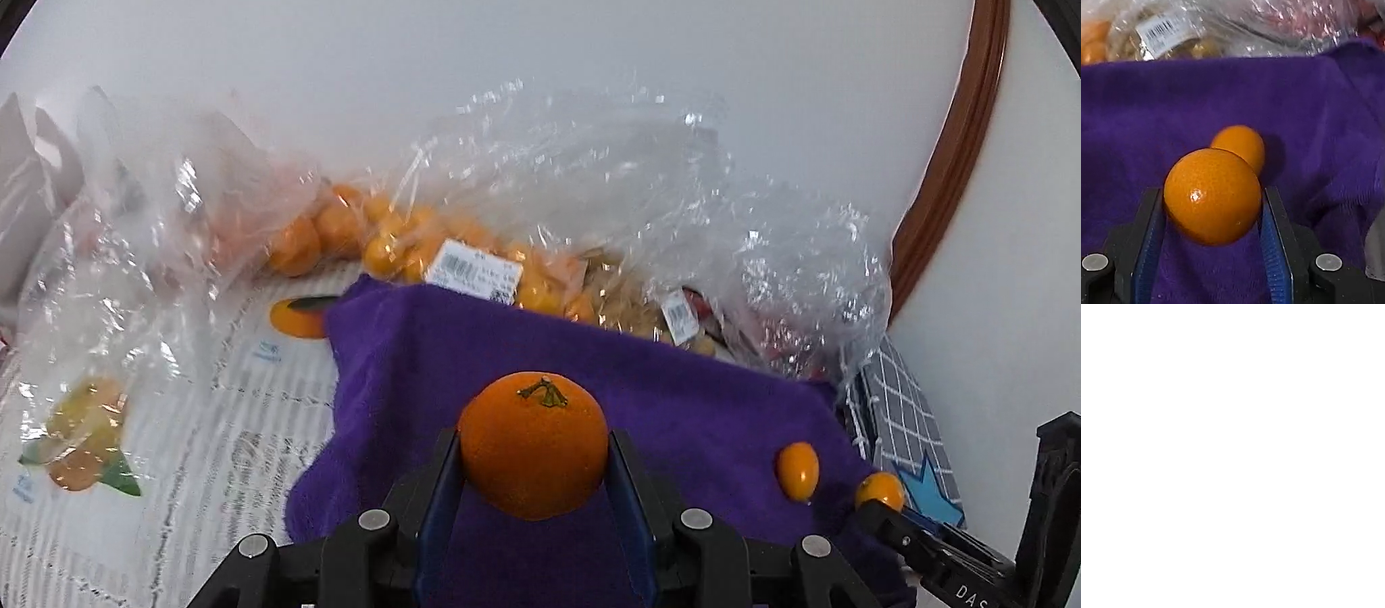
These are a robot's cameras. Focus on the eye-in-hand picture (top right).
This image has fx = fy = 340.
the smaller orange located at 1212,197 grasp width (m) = 0.033
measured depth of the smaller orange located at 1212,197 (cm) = 10.4
